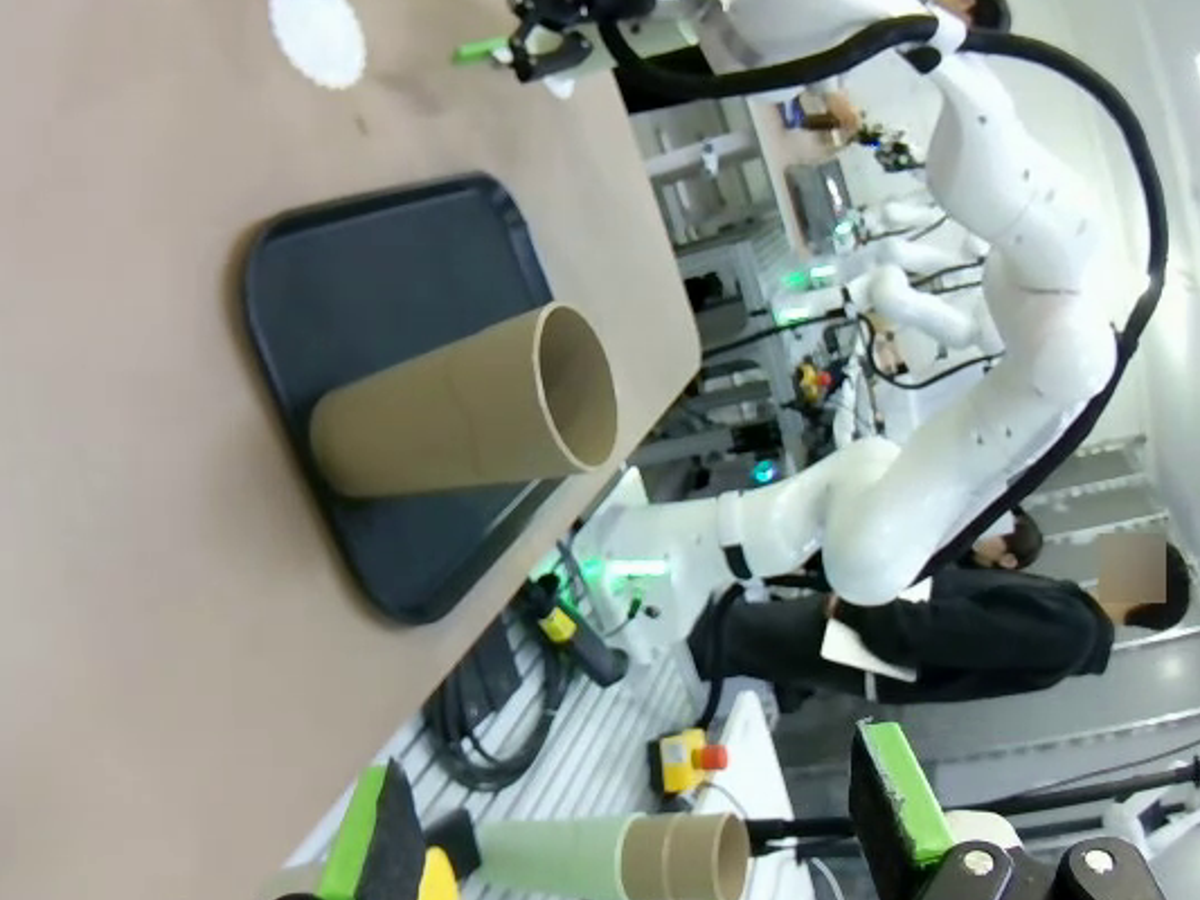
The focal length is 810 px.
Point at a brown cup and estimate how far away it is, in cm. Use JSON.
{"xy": [469, 417], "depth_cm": 37.0}
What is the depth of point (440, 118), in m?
0.573
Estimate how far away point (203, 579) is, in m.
0.352
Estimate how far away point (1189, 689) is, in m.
3.048
